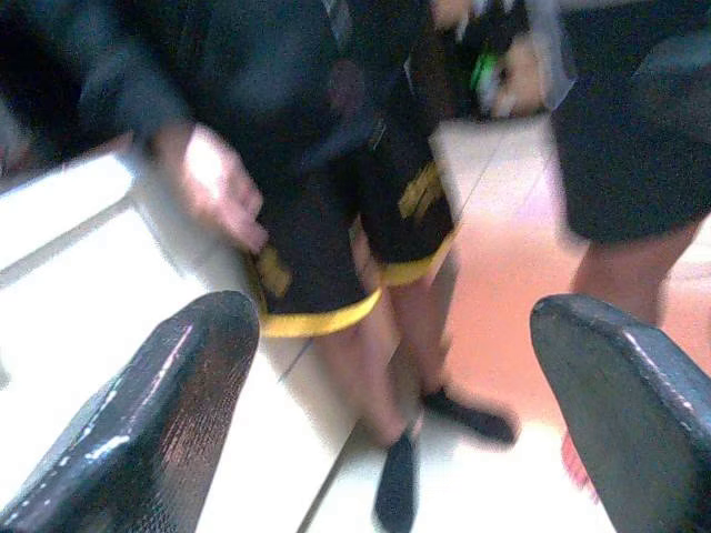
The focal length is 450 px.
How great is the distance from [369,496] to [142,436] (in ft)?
2.955

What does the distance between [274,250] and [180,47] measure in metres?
0.243

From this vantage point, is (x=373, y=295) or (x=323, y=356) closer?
(x=373, y=295)

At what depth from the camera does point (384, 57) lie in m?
0.511

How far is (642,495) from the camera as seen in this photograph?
67 mm

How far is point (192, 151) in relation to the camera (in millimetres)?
468

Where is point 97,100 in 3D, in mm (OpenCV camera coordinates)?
(-257, -167, 445)

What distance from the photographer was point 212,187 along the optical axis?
0.469m

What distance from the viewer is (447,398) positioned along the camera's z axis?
946 millimetres

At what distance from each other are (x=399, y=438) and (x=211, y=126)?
2.287 feet

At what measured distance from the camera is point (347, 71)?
19.50 inches

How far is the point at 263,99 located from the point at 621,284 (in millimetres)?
508

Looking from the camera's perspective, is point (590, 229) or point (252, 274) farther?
point (252, 274)

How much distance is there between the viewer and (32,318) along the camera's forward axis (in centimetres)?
43.4

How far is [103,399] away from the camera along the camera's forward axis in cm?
6.2

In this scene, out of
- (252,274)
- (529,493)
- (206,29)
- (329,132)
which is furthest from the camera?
(529,493)

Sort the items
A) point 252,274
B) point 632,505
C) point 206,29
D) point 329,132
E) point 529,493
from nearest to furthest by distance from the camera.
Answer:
point 632,505 < point 206,29 < point 329,132 < point 252,274 < point 529,493

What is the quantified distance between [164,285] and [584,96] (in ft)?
1.646

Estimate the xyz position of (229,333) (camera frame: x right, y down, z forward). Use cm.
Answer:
(-2.4, 1.2, 8.7)

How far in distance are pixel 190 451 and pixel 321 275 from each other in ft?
1.691

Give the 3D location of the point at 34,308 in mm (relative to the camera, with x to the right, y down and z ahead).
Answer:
(-310, 37, 436)

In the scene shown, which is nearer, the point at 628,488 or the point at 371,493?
the point at 628,488

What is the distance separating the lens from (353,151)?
550 mm
